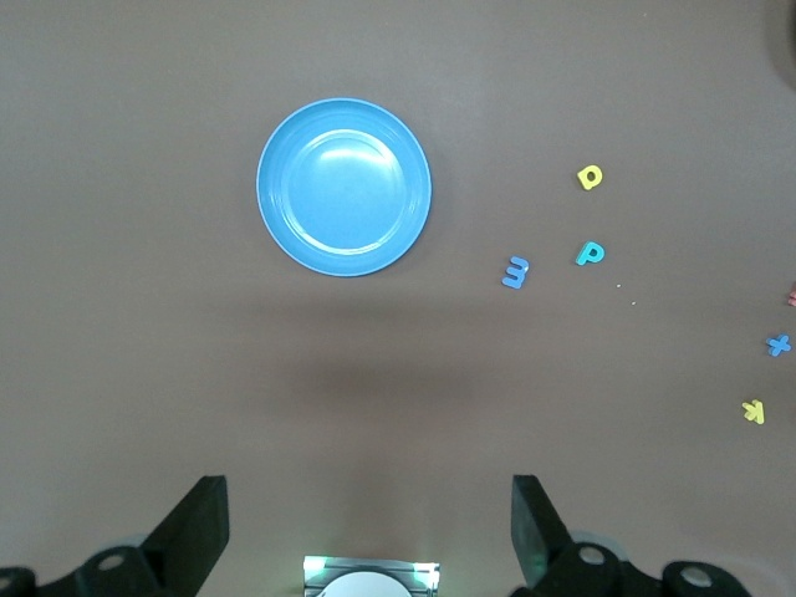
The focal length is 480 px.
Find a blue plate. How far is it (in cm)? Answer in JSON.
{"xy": [343, 177], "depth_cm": 56.2}
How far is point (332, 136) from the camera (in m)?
0.551
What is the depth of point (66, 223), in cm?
57.5
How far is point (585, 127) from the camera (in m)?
0.555
